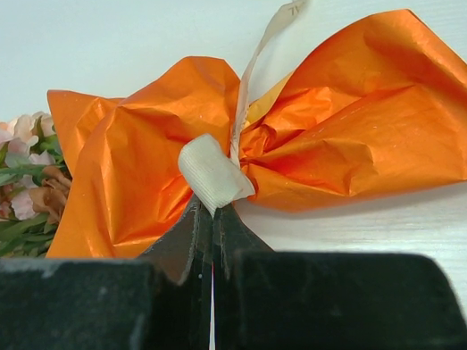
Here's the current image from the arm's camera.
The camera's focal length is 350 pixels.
- In the camera image, does the green leaf at x=15, y=160 fail to be on the gripper's right?
- Yes.
- To get the orange paper at x=382, y=113 more centred, should the arm rotate the camera a bit left?
- No.
- Should a centred tool travel towards or away from the right side of the frame to grab the orange paper at x=382, y=113?
- Towards.
- A puck slides from the green leaf at x=15, y=160 horizontally toward the left border of the image. Will it go over the image's central vertical line?
- No.
